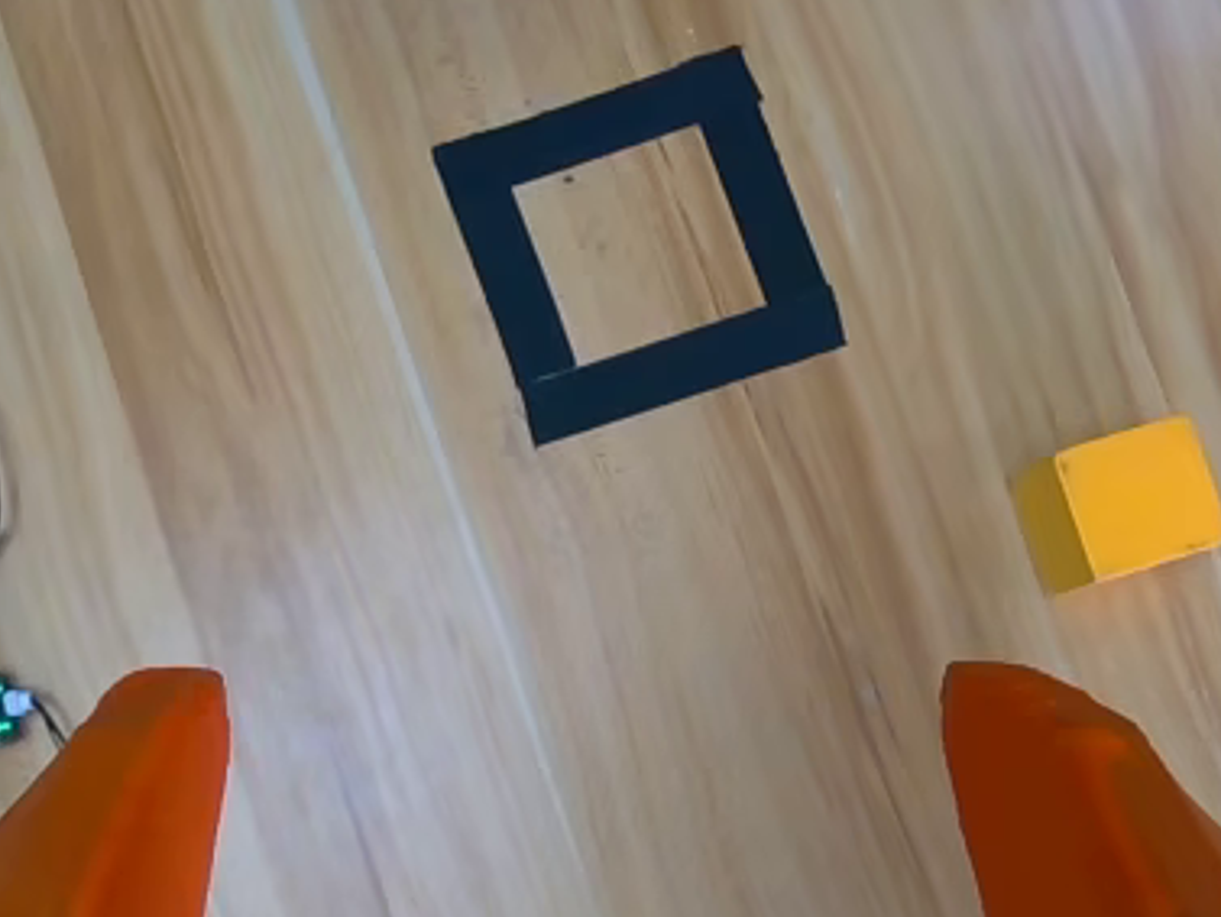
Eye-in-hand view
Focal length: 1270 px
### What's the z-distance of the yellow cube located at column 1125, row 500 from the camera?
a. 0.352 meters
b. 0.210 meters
a.

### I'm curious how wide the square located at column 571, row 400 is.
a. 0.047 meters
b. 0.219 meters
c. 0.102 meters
c.

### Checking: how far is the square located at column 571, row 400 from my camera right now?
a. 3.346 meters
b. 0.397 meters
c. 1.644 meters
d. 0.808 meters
b.

